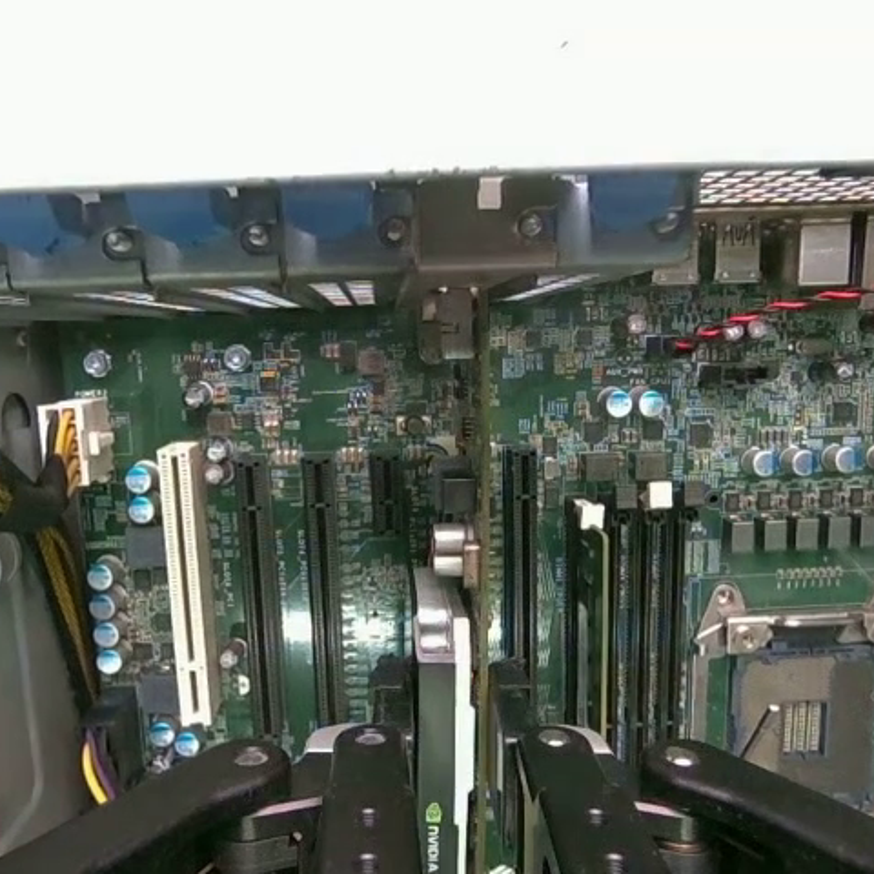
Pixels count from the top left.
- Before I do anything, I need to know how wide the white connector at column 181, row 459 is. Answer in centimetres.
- around 1.3 centimetres
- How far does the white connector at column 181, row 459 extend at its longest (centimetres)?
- around 8.6 centimetres
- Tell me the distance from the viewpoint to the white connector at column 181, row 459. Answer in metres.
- around 0.205 metres
